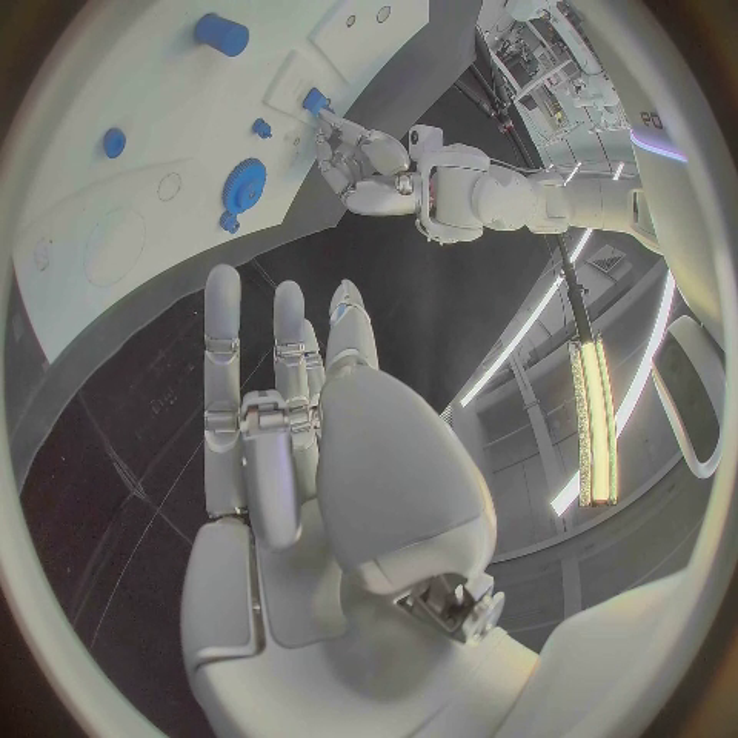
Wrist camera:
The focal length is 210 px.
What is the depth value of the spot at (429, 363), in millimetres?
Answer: 1319 mm.
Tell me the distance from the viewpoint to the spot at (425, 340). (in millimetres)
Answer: 1260 mm.
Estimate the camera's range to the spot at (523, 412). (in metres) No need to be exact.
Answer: 2.30 m.
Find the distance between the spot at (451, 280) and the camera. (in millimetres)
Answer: 1108 mm.
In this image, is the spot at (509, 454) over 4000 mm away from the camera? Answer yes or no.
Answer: No.
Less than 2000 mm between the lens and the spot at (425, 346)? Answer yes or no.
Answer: Yes.
